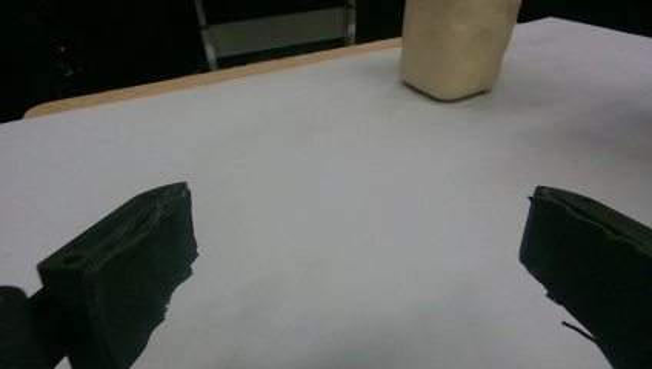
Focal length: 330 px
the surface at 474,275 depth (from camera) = 17cm
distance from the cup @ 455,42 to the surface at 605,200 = 17cm
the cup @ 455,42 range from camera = 29cm
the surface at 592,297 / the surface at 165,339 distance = 16cm
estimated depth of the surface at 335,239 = 20cm
